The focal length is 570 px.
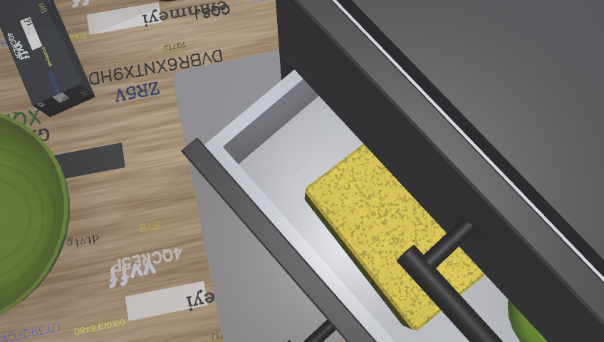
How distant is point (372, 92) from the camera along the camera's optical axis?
0.24 meters

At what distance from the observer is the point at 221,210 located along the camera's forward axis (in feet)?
1.65

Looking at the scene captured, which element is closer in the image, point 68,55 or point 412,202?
point 412,202

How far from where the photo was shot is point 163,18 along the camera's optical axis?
537 mm

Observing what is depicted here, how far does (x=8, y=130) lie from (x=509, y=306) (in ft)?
1.35

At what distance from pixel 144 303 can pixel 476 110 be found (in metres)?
0.36

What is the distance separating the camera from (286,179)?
0.40 meters

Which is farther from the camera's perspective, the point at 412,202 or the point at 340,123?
the point at 340,123

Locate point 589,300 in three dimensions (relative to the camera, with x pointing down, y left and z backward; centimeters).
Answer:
(4.8, -10.7, -21.5)

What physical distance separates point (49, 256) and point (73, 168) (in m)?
0.08

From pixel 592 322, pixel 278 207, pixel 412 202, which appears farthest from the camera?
pixel 278 207

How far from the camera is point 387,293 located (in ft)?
1.15

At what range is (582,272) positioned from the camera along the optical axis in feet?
0.71

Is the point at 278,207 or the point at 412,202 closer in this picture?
the point at 412,202

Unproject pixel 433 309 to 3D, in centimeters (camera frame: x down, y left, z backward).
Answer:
(8.4, -8.0, -34.9)

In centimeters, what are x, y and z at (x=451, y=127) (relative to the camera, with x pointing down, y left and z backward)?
(-1.7, -5.9, -22.7)

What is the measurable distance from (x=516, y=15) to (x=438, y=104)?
0.04 meters

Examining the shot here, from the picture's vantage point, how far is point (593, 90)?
21.6cm

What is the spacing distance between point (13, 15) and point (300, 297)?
348mm

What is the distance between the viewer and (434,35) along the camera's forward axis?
220mm

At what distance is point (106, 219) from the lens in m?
0.50

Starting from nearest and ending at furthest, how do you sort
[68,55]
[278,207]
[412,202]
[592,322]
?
[592,322] < [412,202] < [278,207] < [68,55]

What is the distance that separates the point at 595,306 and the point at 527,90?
8.4 centimetres
